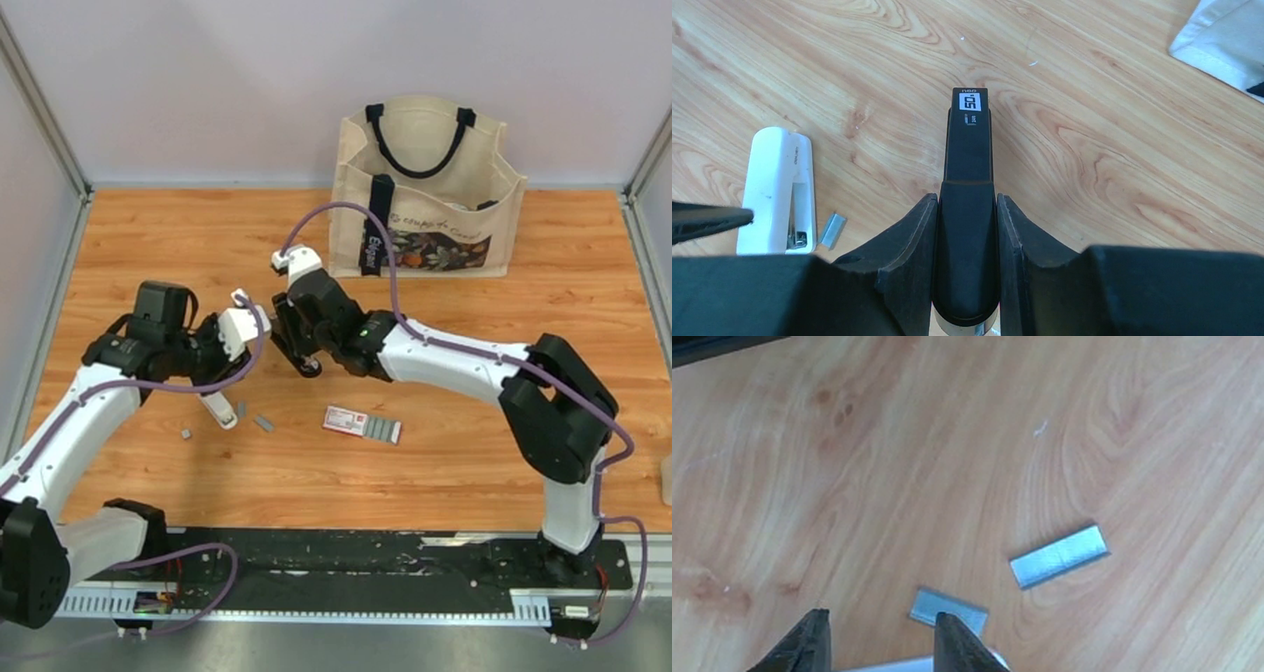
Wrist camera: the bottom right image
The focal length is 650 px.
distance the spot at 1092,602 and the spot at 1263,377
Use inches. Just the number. 4.0
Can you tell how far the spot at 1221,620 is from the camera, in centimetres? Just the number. 25.6
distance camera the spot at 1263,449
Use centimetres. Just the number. 25.5
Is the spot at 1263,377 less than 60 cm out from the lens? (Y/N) Y
